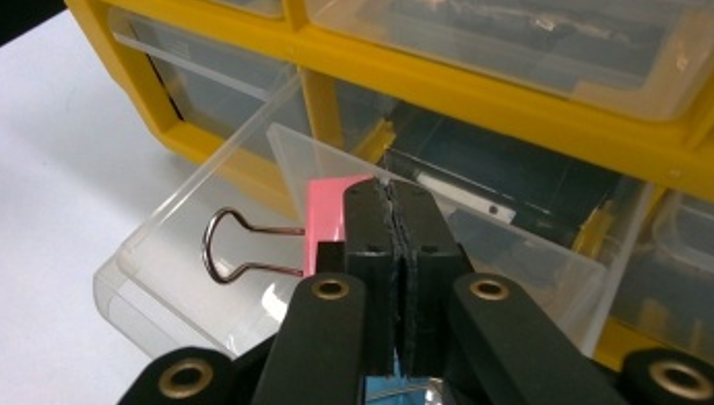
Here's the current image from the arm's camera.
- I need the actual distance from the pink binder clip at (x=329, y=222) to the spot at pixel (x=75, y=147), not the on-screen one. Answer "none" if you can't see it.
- 27.6 cm
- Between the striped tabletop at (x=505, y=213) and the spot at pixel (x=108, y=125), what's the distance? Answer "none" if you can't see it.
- none
